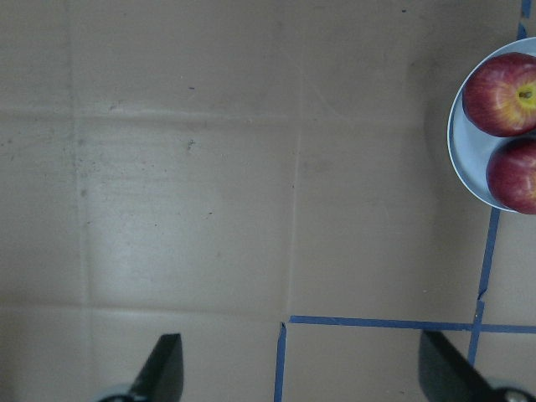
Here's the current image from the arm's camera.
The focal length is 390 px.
The horizontal and vertical correction to target the apple @ (499, 91) is 0.196 m to the right and 0.138 m up.
The apple @ (499, 91) lies ahead of the gripper tips, along the gripper axis, by 0.211 m.
